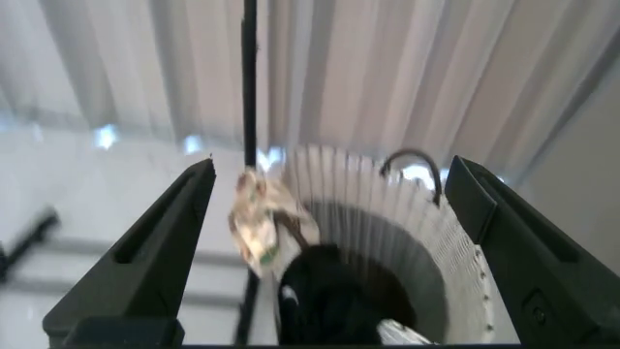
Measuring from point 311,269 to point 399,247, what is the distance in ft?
1.342

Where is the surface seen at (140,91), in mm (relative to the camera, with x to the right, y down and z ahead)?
(-739, -369, 1385)

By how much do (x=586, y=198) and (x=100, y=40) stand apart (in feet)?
6.007

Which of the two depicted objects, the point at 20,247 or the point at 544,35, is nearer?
the point at 20,247

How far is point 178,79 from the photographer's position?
1.306 meters

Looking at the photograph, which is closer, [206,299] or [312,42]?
[206,299]

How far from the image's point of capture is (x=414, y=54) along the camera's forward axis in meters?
1.192

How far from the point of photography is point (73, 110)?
1.454 meters

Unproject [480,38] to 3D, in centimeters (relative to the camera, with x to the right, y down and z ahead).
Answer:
(63.8, -50.1, 114.1)

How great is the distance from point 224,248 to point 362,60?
2.820 feet

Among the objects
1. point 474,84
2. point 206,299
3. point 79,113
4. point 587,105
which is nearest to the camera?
point 206,299

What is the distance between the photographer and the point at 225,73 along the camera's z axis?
130.6cm

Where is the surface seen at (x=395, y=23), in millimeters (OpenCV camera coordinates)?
(321, -549, 1134)

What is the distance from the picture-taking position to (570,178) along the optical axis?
3.356ft

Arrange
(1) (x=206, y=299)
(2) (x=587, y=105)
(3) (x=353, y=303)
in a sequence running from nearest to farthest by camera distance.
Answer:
(3) (x=353, y=303) < (1) (x=206, y=299) < (2) (x=587, y=105)

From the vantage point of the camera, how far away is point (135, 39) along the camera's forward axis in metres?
1.241

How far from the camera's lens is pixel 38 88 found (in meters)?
1.423

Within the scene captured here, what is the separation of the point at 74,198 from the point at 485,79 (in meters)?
1.616

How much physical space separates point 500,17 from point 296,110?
81.2 centimetres

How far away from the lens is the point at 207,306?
2.850 feet

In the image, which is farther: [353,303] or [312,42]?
[312,42]

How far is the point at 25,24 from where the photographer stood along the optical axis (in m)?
1.229

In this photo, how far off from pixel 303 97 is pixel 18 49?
123.0 centimetres
